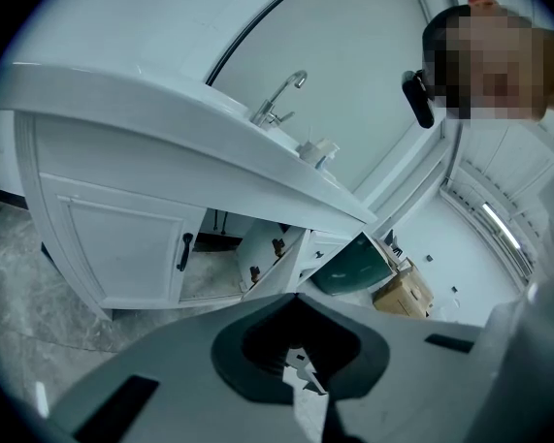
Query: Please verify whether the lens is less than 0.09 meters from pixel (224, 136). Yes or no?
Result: no
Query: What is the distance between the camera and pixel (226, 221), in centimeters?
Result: approx. 76.8 centimeters
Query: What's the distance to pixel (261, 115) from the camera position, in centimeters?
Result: approx. 50.6 centimeters
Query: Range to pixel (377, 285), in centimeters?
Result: approx. 192.3 centimeters
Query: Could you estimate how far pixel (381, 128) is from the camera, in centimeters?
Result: approx. 96.2 centimeters
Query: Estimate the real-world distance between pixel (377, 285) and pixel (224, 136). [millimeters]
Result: approx. 2687 millimeters
